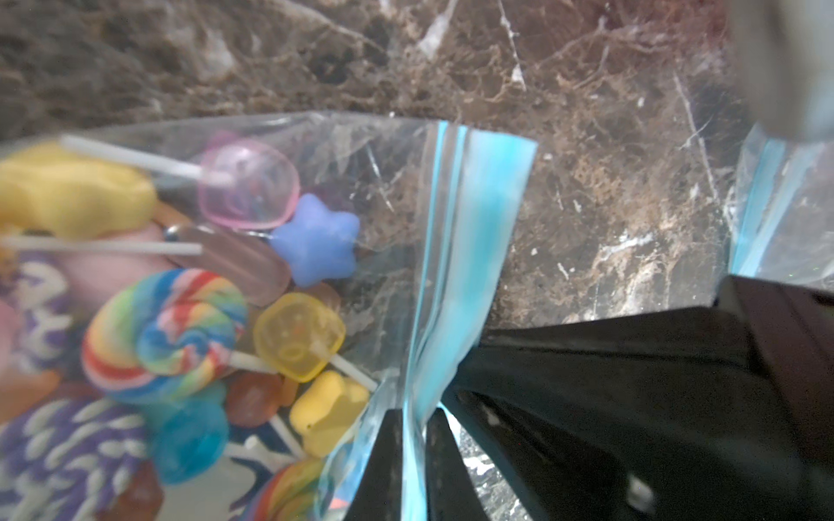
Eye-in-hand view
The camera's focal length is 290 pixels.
The three-part move needed to put the fingertips on the ziploc bag near column 273, row 215 is 3.6 cm to the left, 6.3 cm up and 1.1 cm forward.
